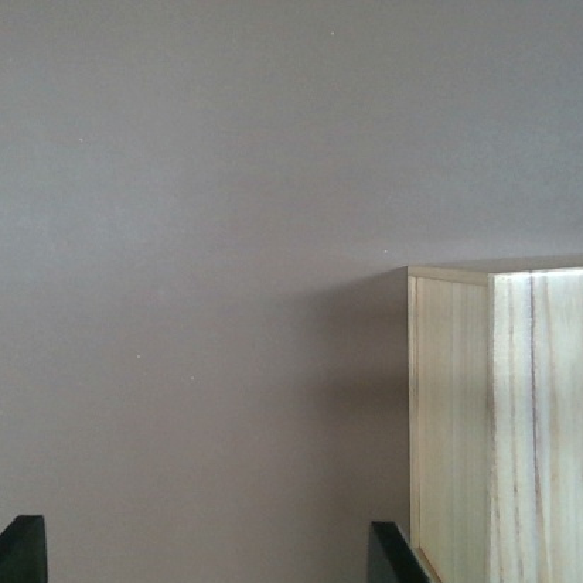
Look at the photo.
The block is how far from the camera, in inches? ~16.3 inches.
Hand frame: the block's up/down offset from the tool axis, in inches? 1.0 inches up.
Test item: indicate whether the block is located left or right of the gripper. Right.
